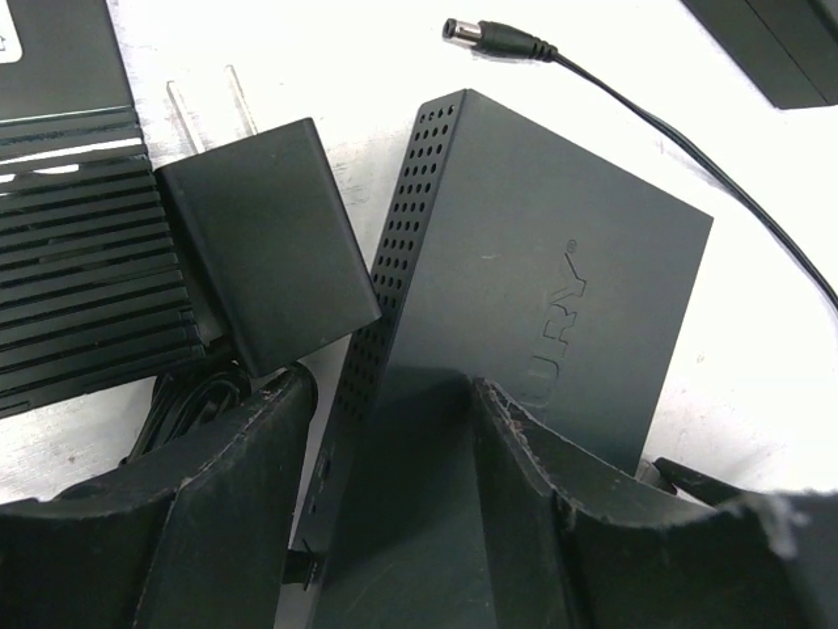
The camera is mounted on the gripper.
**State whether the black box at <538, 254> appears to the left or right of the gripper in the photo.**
right

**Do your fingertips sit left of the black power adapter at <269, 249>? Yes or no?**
no

